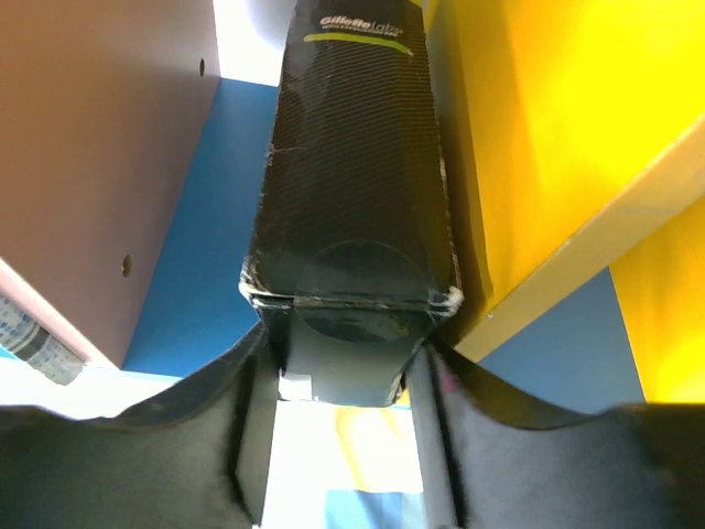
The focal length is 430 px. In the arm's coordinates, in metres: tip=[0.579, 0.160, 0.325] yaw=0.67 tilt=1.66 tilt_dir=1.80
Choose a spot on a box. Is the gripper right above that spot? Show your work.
Box: pixel (348, 278)
Where the gripper would land: (345, 325)
Offset right in the image ≈ 0.038 m
Offset up in the image ≈ -0.043 m, after correcting for the viewing angle (in raw pixels, the point is above the landing spot)
Image right, in the arm's axes = (cos(yaw), sin(yaw)) = (cos(0.67), sin(0.67)) = (0.784, 0.621)
Image up, in the arm's axes = (-sin(yaw), cos(yaw)) = (-0.621, 0.784)
Move = offset right · image right + offset up · image up = 0.038 · (0.784, 0.621) + (-0.043) · (-0.621, 0.784) = (0.056, -0.010) m
Target = tip + move = (0.579, 0.160) + (0.056, -0.010) = (0.635, 0.150) m
Length of the move = √(0.056² + (-0.010)²) = 0.057 m
Lined up (within 0.02 m)? 0.057 ≥ 0.02, so no
